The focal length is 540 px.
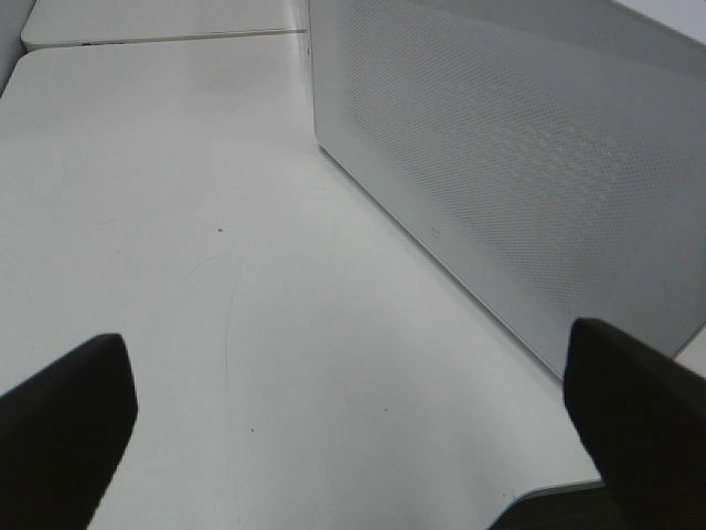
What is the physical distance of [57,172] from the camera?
52.6 centimetres

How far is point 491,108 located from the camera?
1.039ft

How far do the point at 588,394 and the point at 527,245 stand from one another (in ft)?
0.79

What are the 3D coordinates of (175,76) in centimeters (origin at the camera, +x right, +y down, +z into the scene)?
(-20.2, -19.0, 63.4)

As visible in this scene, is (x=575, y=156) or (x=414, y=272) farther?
(x=414, y=272)

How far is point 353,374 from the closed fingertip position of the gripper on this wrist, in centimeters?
27.2

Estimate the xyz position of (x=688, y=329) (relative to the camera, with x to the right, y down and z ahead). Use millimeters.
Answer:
(165, 43, 269)

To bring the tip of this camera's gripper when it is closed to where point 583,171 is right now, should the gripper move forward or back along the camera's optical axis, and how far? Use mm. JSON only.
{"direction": "forward", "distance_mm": 161}

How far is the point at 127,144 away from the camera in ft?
1.82

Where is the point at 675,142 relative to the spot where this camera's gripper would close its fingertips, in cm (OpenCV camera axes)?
(13.8, -7.3, 11.2)

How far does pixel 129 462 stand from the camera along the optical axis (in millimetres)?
347

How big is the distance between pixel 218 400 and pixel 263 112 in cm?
32.8

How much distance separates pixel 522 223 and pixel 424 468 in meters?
0.17

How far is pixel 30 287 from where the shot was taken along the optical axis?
437 mm

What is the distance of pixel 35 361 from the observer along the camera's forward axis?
1.291ft

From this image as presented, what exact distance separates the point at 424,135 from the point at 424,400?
183 millimetres

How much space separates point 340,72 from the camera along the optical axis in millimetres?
442

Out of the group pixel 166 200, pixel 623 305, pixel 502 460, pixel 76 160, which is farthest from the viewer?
pixel 76 160

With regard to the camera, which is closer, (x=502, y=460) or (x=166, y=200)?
(x=502, y=460)

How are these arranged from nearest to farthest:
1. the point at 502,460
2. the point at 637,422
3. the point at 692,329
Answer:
the point at 637,422
the point at 692,329
the point at 502,460

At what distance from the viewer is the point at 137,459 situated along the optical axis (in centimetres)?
34.8

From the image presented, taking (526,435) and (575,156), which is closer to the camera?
(575,156)

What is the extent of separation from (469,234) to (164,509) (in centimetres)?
26.4

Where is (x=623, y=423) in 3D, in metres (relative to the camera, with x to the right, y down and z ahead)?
(0.050, 0.033, 0.101)

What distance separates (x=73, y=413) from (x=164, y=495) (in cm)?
27.5

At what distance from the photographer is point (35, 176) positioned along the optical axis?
524 mm

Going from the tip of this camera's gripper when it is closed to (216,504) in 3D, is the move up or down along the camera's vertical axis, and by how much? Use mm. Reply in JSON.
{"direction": "down", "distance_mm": 126}
